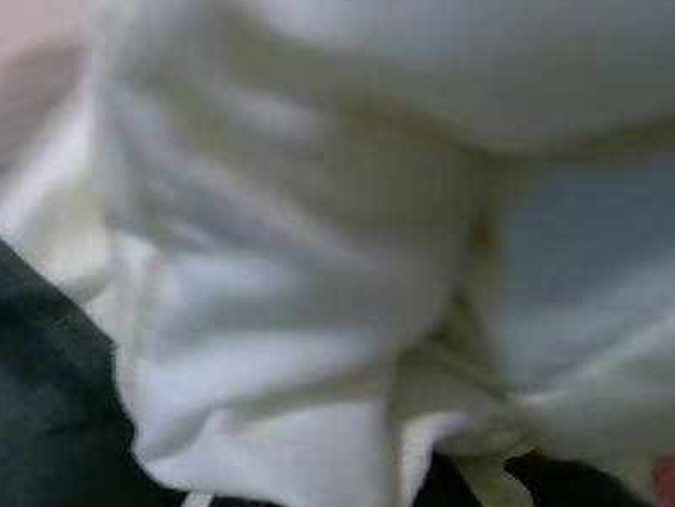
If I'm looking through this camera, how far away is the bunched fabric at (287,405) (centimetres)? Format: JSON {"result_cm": 6.6}
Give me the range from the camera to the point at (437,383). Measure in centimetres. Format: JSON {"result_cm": 7.3}
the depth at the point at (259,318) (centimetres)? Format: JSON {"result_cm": 6.6}
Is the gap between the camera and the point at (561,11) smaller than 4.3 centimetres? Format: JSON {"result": false}
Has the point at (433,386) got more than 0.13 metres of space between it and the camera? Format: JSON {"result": false}
